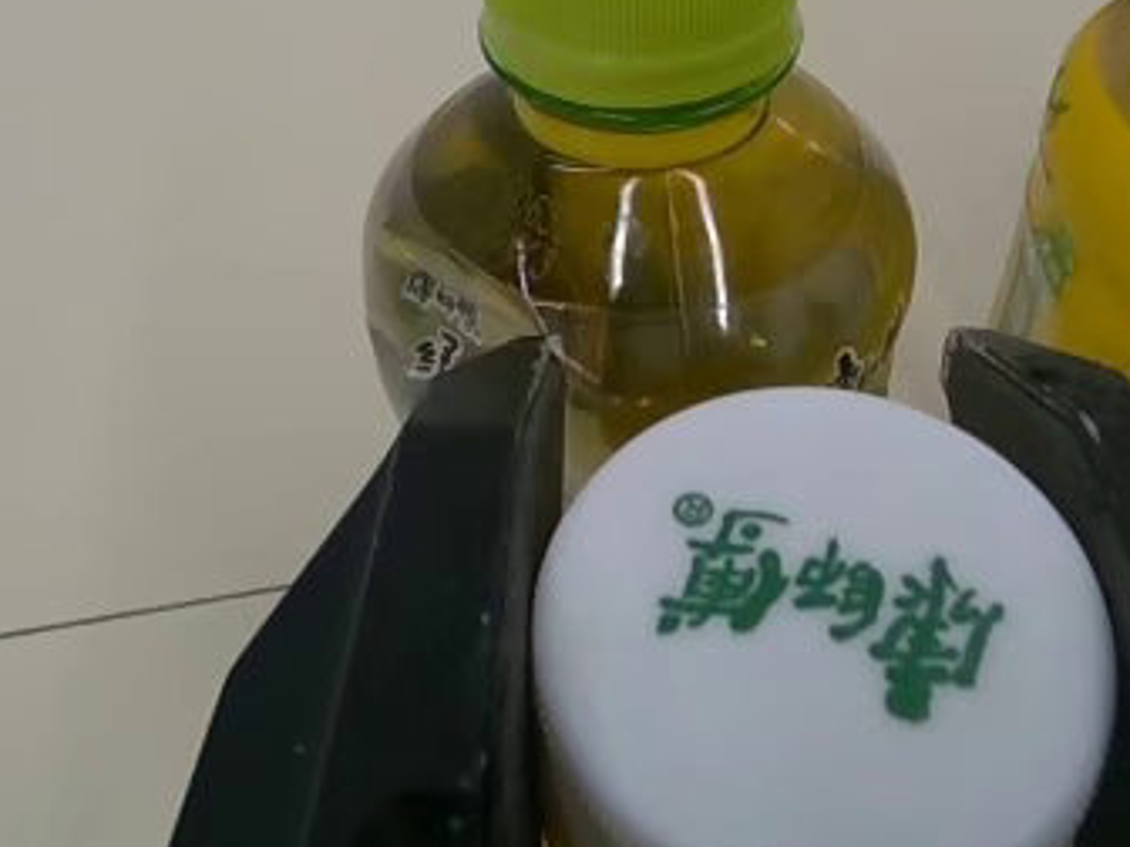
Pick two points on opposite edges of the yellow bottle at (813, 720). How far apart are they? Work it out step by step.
Real size ≈ 2.9 cm
Endpoints: (539, 720), (1111, 720)
Size in the image = 1111 − 539 = 572 px
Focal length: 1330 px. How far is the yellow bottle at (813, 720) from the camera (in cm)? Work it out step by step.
Distance = focal length × real size ÷ size in the image = 1330 × 2.9 ÷ 572 = 6.7 cm
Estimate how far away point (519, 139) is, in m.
0.133
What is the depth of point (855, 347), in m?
0.138
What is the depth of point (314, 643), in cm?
6.6
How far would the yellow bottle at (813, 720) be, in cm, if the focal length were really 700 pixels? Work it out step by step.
Distance = focal length × real size ÷ size in the image = 700 × 2.9 ÷ 572 = 3.5 cm
